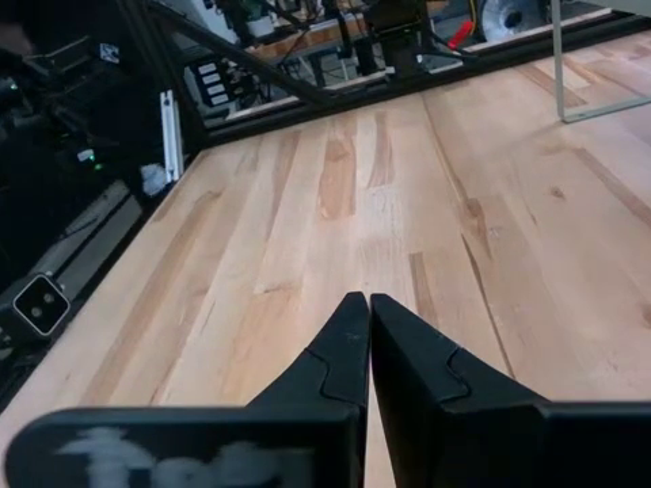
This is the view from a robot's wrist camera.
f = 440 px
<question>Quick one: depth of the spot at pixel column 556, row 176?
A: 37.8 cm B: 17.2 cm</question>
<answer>A</answer>
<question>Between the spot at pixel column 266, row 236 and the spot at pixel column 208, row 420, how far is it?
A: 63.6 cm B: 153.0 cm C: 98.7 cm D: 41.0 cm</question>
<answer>D</answer>
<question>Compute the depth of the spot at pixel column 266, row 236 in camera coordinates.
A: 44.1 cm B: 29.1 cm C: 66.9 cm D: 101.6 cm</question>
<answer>A</answer>
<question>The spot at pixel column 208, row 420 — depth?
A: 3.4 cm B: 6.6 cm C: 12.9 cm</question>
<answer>A</answer>
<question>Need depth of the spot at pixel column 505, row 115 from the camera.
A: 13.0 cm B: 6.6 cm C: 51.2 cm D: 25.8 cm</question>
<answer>C</answer>
